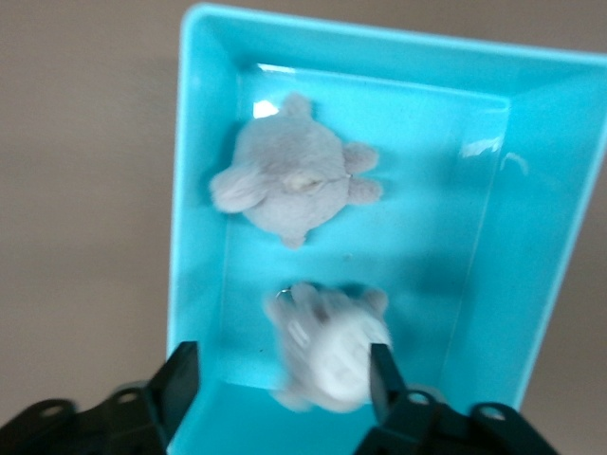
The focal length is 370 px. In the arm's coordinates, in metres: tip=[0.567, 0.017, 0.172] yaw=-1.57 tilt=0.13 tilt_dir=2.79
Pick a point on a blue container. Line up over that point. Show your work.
Blue container: pixel (487, 133)
Spot straight below the gripper: (303, 261)
Gap right in the image ~ 0.154 m
Gap up in the image ~ 0.109 m
Image right, in the arm's axes = (cos(yaw), sin(yaw)) = (cos(-1.57), sin(-1.57)) = (0.001, -1.000)
Image up, in the arm's axes = (-sin(yaw), cos(yaw)) = (1.000, 0.001)
Move = gap right * image right + gap up * image up = 0.154 * (0.001, -1.000) + 0.109 * (1.000, 0.001) = (0.109, -0.154) m
New position = tip + move = (0.567, 0.017) + (0.109, -0.154) = (0.676, -0.137) m
Length of the move = sqrt(0.109**2 + (-0.154)**2) = 0.189 m
Lined up before moving (within 0.02 m)? 0.189 >= 0.02, so no
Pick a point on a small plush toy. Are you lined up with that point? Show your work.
Small plush toy: pixel (289, 180)
Spot straight below the gripper: (303, 261)
Gap right in the image ~ -0.006 m
Gap up in the image ~ 0.076 m
Image right, in the arm's axes = (cos(yaw), sin(yaw)) = (cos(-1.57), sin(-1.57)) = (0.001, -1.000)
Image up, in the arm's axes = (-sin(yaw), cos(yaw)) = (1.000, 0.001)
Move = gap right * image right + gap up * image up = -0.006 * (0.001, -1.000) + 0.076 * (1.000, 0.001) = (0.076, 0.006) m
New position = tip + move = (0.567, 0.017) + (0.076, 0.006) = (0.643, 0.023) m
Length of the move = sqrt(0.076**2 + 0.006**2) = 0.076 m
Lined up (within 0.02 m)? 0.076 >= 0.02, so no
